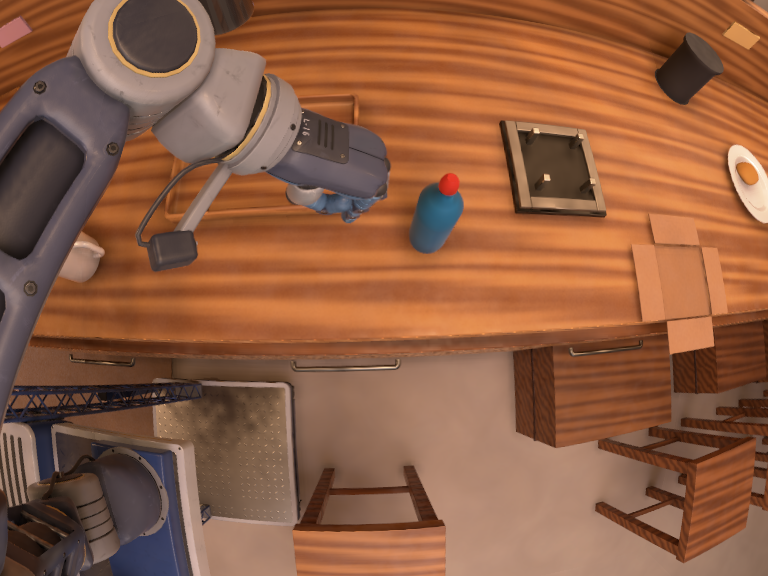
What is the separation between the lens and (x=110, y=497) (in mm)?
400

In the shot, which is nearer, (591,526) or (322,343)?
(322,343)

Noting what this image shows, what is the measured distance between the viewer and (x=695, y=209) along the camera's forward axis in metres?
0.62

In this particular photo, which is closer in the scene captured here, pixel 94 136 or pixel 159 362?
pixel 94 136

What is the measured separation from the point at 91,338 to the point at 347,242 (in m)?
0.50

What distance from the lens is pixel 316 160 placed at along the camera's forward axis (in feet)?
0.75

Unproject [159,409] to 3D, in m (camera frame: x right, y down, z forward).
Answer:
(-0.936, 0.507, 1.363)

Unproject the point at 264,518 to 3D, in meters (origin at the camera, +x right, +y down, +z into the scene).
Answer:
(-0.477, 0.920, 1.297)

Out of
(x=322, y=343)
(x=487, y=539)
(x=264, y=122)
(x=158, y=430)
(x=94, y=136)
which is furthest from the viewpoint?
(x=487, y=539)

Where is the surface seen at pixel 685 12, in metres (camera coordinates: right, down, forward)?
(0.725, -0.663, 0.550)

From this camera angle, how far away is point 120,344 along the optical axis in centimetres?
60.2

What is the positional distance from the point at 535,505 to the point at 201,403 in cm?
154.9

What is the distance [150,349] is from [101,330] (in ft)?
0.33

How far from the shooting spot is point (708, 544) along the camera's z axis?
83.4 cm

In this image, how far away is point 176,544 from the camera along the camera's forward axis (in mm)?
478

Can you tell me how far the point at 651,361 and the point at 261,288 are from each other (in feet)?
4.80

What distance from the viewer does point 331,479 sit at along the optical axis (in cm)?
137.3

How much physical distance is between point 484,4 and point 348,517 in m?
1.86

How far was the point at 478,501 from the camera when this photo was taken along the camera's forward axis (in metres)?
1.51

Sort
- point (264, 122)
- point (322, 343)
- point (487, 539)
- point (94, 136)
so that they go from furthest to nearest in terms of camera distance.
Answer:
1. point (487, 539)
2. point (322, 343)
3. point (264, 122)
4. point (94, 136)

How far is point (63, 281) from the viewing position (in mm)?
542

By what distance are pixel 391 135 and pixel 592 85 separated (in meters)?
0.48
